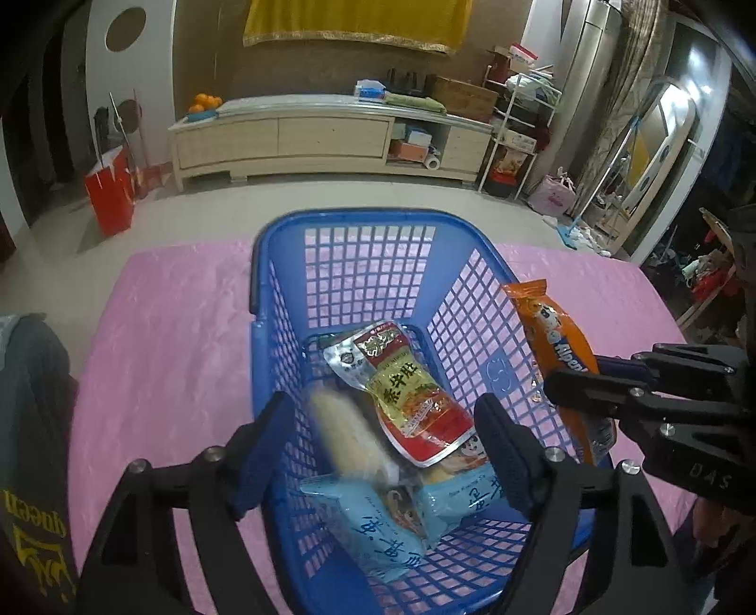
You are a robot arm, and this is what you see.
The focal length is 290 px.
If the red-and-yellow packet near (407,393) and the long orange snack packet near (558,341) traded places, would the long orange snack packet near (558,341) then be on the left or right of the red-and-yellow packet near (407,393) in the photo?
left
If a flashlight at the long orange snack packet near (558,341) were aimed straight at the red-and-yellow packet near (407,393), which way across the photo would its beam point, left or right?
left
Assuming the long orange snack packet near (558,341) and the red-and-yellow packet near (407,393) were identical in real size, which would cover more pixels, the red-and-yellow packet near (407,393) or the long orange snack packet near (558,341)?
the long orange snack packet
